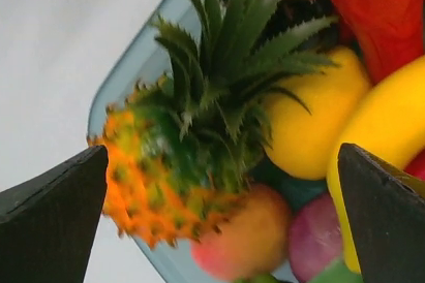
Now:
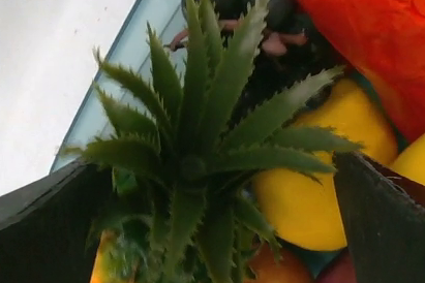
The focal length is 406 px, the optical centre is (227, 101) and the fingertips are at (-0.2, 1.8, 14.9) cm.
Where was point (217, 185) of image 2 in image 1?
[236, 93]
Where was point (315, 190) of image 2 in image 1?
[305, 121]
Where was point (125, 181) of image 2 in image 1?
[167, 84]
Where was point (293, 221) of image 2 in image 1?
[283, 147]
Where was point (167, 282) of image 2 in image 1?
[184, 166]
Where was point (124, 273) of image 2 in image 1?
[154, 153]
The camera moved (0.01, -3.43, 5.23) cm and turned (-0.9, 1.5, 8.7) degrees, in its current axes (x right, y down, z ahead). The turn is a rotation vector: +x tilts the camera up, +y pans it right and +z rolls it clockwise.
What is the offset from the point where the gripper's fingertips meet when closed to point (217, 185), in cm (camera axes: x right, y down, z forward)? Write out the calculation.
In image 1: (236, 93)
Lens distortion: small
Corrected for the turn = (236, 93) rotated by (0.9, -1.5, -8.7) degrees = (224, 86)
Disparity in y = 86 − 185 = -99 px
Pixels from centre = 86 − 101 = -15 px
Depth = (focal length × move down − pixels from centre × move ahead) ÷ disparity = (406 × (-3.43) − (-15) × 5.23) ÷ (-99) = (-1392.58 − (-78.45)) ÷ (-99) = -1314.13 ÷ (-99) = 13.3 cm
Right of the camera = (x − centre x) × depth ÷ focal length = (217 − 227) × 13.3 ÷ 406 = -0.3 cm
Down from the camera = (y − centre y) × depth ÷ focal length = (185 − 101) × 13.3 ÷ 406 = 2.8 cm
From the fingertips = (right, down, depth) − fingertips = (-0.3, 2.8, 13.3) − (-0.2, 1.8, 14.9) = (-0.1, 1.0, -1.6) cm
Would the fingertips close on that exact spot? yes
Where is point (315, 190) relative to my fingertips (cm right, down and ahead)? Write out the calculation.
In image 1: (305, 121)
Lens distortion: small
Corrected for the turn = (305, 121) rotated by (0.9, -1.5, -8.7) degrees = (296, 103)
Disparity in y = 103 − 190 = -87 px
Pixels from centre = 103 − 101 = 2 px
Depth = (focal length × move down − pixels from centre × move ahead) ÷ disparity = (406 × (-3.43) − 2 × 5.23) ÷ (-87) = (-1392.58 − 10.46) ÷ (-87) = -1403.04 ÷ (-87) = 16.1 cm
Right of the camera = (x − centre x) × depth ÷ focal length = (315 − 227) × 16.1 ÷ 406 = 3.5 cm
Down from the camera = (y − centre y) × depth ÷ focal length = (190 − 101) × 16.1 ÷ 406 = 3.5 cm
From the fingertips = (right, down, depth) − fingertips = (3.5, 3.5, 16.1) − (-0.2, 1.8, 14.9) = (3.7, 1.7, 1.2) cm
Would the fingertips close on that exact spot? no
